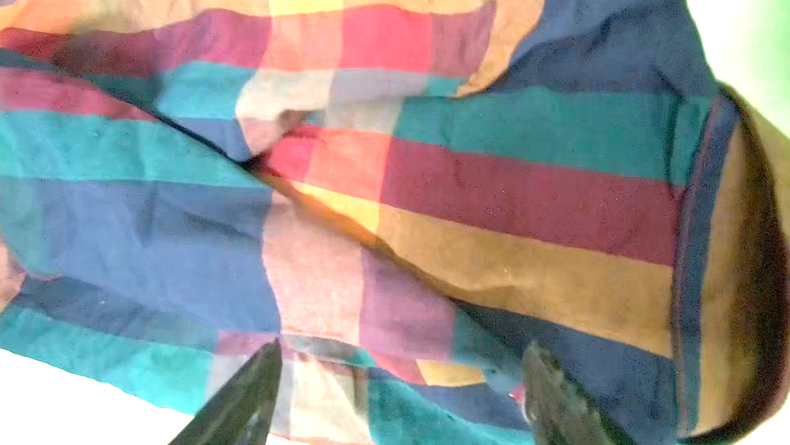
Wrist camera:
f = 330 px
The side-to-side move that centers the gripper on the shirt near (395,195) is 1 millimetre left.
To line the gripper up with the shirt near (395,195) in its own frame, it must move 4 millimetres up.
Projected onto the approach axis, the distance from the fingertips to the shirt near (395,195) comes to 89 millimetres.
